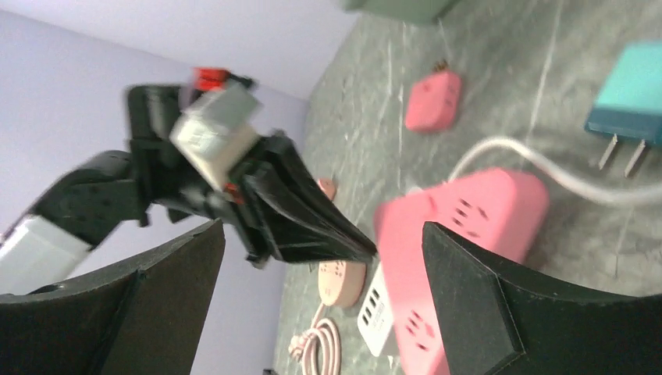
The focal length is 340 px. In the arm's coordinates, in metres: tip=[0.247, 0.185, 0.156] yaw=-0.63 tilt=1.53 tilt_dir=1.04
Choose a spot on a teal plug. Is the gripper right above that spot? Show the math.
Teal plug: pixel (632, 89)
Going straight down, the gripper lands at: (559, 272)
Offset right in the image ~ 0.083 m
Offset up in the image ~ 0.056 m
Image right, in the arm's axes = (cos(yaw), sin(yaw)) = (cos(-0.63), sin(-0.63)) = (0.808, -0.589)
Image up, in the arm's axes = (-sin(yaw), cos(yaw)) = (0.589, 0.808)
Move = offset right * image right + offset up * image up = 0.083 * (0.808, -0.589) + 0.056 * (0.589, 0.808) = (0.100, -0.004) m
New position = tip + move = (0.247, 0.185) + (0.100, -0.004) = (0.347, 0.181) m
Distance to move = sqrt(0.100**2 + (-0.004)**2) = 0.100 m
Lined up (within 0.02 m)? 0.100 >= 0.02, so no
